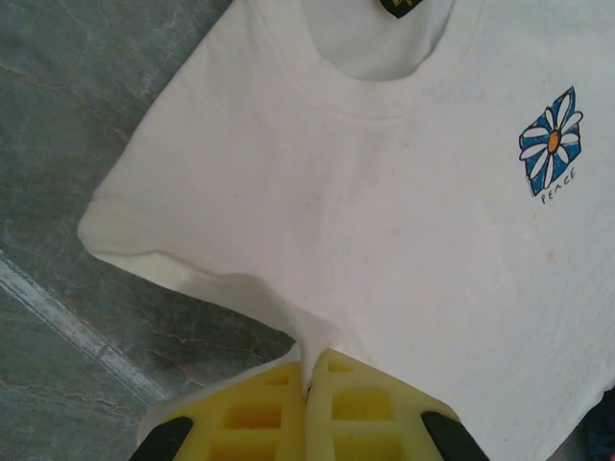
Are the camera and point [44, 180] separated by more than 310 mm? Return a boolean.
false
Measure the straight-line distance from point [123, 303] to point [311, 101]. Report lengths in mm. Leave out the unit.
168
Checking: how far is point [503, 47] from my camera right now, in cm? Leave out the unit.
29.1
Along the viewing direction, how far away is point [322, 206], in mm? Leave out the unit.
260
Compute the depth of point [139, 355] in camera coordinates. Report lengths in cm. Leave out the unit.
23.4
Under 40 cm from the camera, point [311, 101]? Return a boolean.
true
